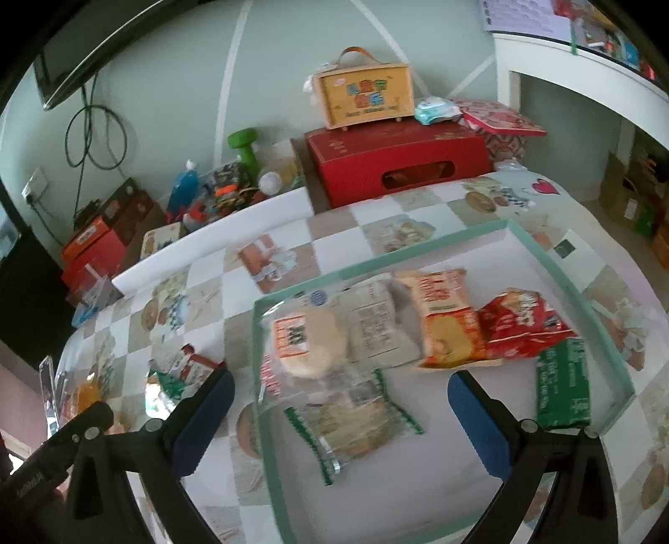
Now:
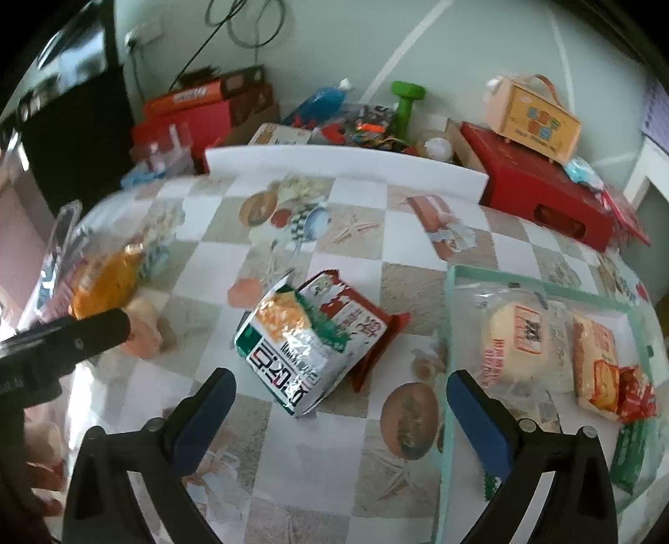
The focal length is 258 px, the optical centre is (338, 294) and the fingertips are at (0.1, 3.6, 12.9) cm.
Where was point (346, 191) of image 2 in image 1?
[198, 272]
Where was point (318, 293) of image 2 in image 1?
[178, 365]
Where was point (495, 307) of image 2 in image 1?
[272, 327]
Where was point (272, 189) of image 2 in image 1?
[154, 295]
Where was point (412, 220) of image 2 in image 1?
[241, 272]
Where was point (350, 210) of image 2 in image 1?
[200, 288]
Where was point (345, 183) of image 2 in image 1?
[198, 264]
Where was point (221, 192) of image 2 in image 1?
[128, 311]
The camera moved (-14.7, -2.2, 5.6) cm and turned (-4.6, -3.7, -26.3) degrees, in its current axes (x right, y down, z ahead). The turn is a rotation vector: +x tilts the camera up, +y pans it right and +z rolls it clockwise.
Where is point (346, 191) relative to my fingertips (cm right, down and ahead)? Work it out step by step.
Same point in image 1: (198, 272)
Lens distortion: too large to triangulate
Depth by eye ≈ 27.1 cm
Right of the camera ≈ 0.9 cm
Down from the camera ≈ -11.5 cm
From the fingertips = (right, down, depth) − fingertips = (0.9, -11.5, 27.1) − (0.1, 3.6, 12.9) = (0.8, -15.1, 14.2) cm
Would closing now pinch that exact spot? no
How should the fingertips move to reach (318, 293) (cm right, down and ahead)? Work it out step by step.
Same point in image 1: (178, 365)
Lens distortion: too large to triangulate
Depth by eye ≈ 17.7 cm
Right of the camera = (x − centre x) × depth / focal length = (318 − 338) × 17.7 / 258 = -1.4 cm
Down from the camera = (y − centre y) × depth / focal length = (293 − 294) × 17.7 / 258 = -0.1 cm
From the fingertips = (right, down, depth) − fingertips = (-1.4, -0.1, 17.7) − (0.1, 3.6, 12.9) = (-1.5, -3.7, 4.8) cm
Would closing now pinch that exact spot? no
